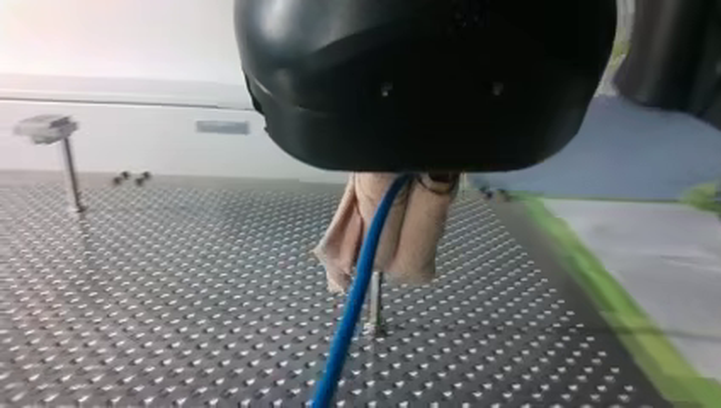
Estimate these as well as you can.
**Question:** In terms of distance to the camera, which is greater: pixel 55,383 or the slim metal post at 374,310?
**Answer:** the slim metal post at 374,310

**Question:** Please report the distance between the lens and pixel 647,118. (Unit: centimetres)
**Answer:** 110.8 cm

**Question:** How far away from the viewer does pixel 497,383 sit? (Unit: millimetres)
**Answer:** 357 mm

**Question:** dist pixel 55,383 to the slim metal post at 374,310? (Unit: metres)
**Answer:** 0.222 m

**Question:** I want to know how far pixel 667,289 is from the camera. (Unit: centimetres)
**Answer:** 51.0 cm

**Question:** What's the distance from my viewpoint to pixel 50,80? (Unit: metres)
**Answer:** 1.278 m

